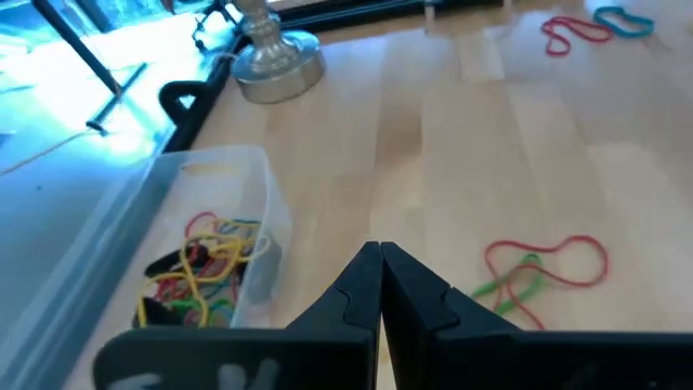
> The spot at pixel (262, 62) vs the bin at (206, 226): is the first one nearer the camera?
no
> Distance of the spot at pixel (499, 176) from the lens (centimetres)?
Maybe 30.2 centimetres.
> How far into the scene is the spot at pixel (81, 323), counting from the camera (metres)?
Close to 0.297 metres.
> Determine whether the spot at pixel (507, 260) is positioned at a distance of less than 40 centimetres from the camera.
yes
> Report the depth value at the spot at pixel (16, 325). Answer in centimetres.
About 31.4 centimetres.
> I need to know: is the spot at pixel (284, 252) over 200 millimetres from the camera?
yes
